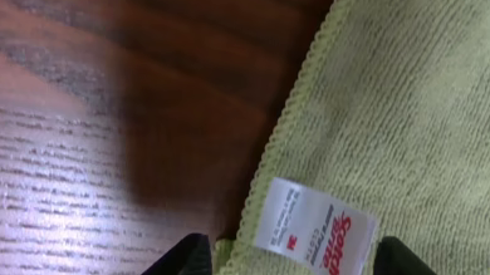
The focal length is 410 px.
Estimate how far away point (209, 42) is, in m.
0.115
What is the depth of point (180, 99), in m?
0.116
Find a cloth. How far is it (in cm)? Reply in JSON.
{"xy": [485, 113], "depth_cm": 14.4}
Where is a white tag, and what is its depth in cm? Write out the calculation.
Position in the image: (315, 231)
Edge pixels: (301, 262), (333, 197)
Size in the image = sqrt((333 - 301)^2 + (262 - 197)^2) = 72 px
Physical size: about 2.1 cm
Distance = focal length * physical size / size in the image = 410 * 2.1 / 72 = 12.0 cm
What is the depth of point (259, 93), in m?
0.122
